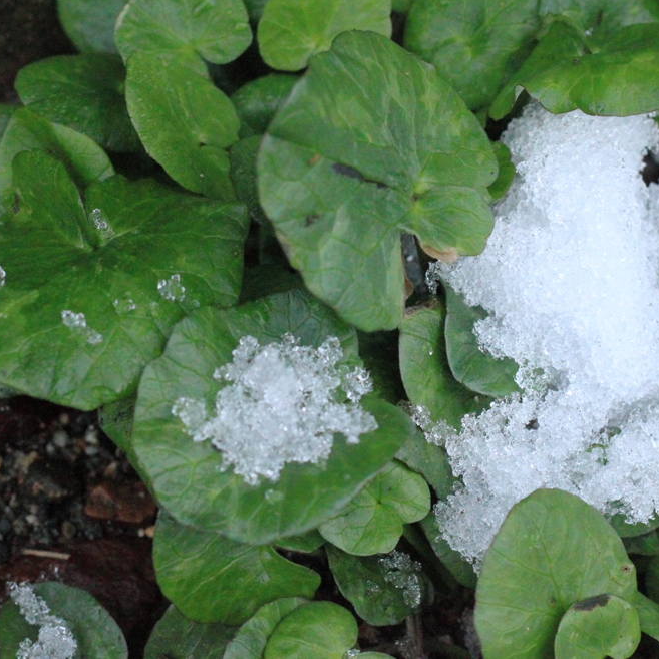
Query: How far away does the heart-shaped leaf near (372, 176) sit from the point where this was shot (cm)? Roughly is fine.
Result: 17
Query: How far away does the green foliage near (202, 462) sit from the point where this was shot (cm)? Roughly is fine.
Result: 16
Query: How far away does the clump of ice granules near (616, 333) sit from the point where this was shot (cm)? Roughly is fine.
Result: 19
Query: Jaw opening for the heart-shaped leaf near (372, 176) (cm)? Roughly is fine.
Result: 3
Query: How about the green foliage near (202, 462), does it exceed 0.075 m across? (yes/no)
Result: no
